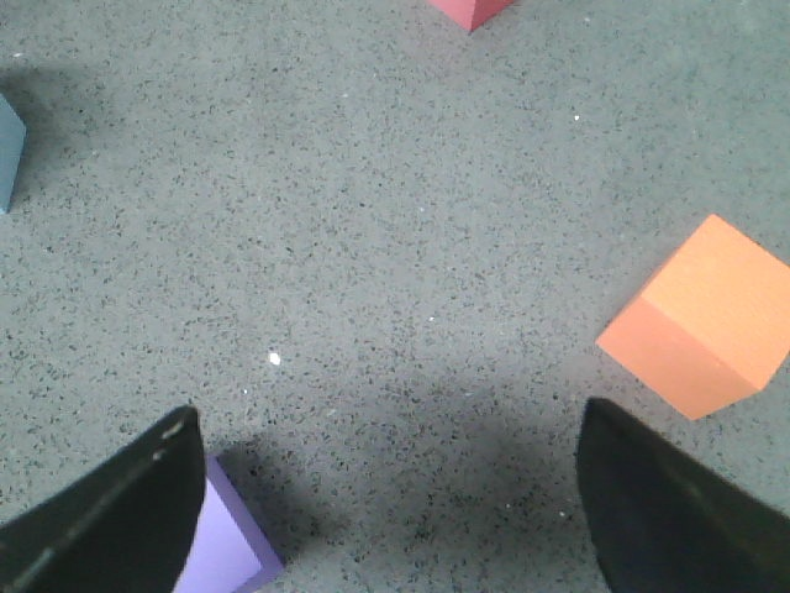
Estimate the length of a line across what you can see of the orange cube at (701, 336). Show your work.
Actual size ≈ 8.2 cm
Opposite edges: (657, 392), (769, 254)
Size in pixels = √((769 − 657)² + (392 − 254)²) = 178 px
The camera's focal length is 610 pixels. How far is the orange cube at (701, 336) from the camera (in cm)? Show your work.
Depth = focal length × actual size ÷ size in pixels = 610 × 8.2 ÷ 178 = 28.1 cm
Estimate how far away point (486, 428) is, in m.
0.299
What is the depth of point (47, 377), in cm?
30.1
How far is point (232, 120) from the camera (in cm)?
37.1
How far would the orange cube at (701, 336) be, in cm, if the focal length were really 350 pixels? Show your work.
Depth = focal length × actual size ÷ size in pixels = 350 × 8.2 ÷ 178 = 16.1 cm
